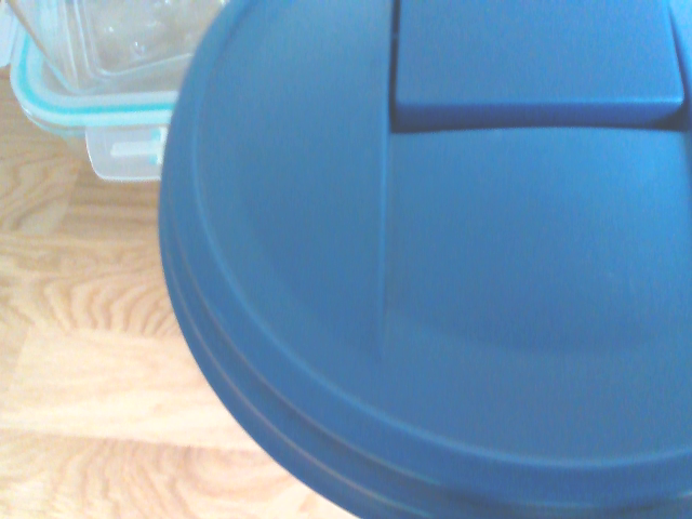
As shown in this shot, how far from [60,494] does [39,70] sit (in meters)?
0.190

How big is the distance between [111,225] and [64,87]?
75mm

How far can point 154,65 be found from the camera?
30.7 centimetres

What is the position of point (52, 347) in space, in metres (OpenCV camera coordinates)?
(-0.140, 0.045, 0.314)

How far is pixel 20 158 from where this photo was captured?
0.360 meters

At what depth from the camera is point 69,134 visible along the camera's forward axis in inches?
12.03

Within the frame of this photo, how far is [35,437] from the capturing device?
0.973 feet

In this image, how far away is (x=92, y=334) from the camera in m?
0.317

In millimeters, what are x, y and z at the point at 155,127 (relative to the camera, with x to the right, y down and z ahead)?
(-87, -57, 298)

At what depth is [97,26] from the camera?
332 millimetres

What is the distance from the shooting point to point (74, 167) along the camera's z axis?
0.358 metres

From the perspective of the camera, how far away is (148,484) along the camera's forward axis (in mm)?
288

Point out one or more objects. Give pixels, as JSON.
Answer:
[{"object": "blue lid", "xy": [454, 270]}]

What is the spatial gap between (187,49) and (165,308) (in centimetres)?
12.5

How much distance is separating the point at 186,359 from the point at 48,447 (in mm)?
70
